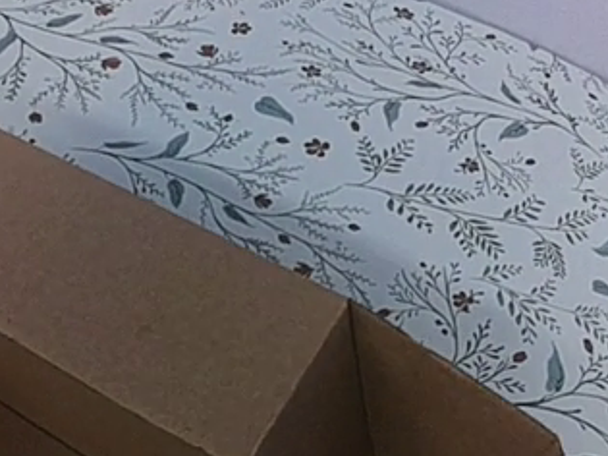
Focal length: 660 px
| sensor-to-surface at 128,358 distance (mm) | 139 |
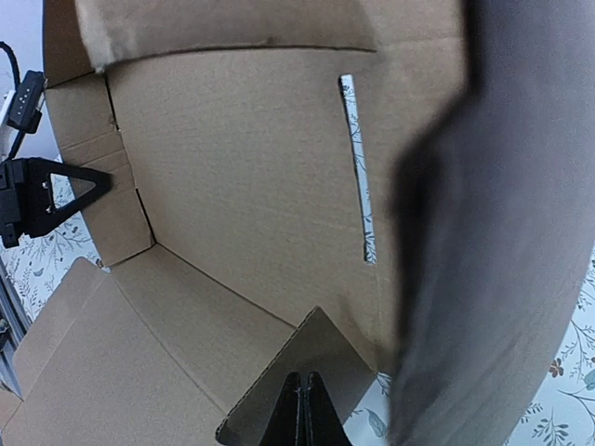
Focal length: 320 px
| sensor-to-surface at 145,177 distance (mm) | 246 |
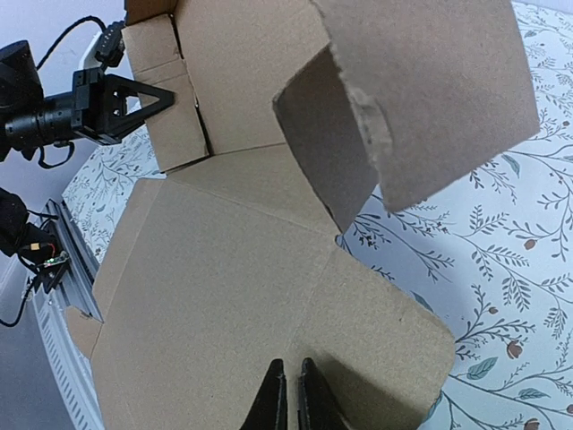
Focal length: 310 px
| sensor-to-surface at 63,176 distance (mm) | 600 |
